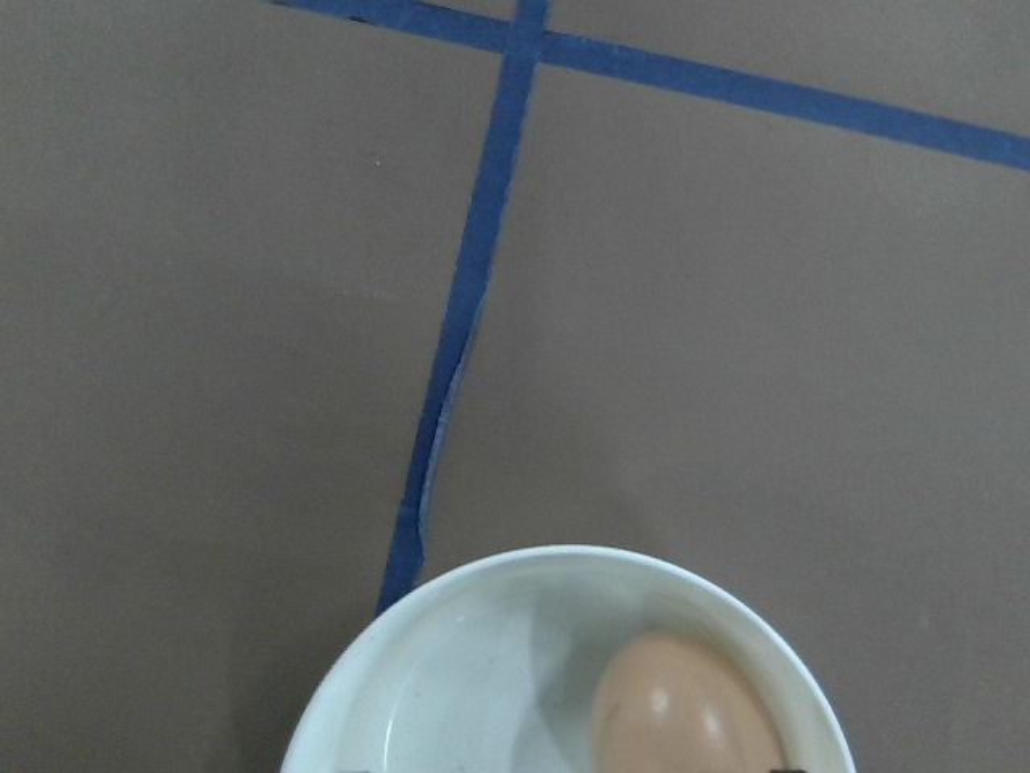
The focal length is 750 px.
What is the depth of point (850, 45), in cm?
21.7
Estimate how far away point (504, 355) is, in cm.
20.7
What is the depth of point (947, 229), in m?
0.21
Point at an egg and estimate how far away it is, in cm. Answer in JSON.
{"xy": [684, 712], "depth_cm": 16.6}
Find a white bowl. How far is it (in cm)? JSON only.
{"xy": [556, 556], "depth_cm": 15.8}
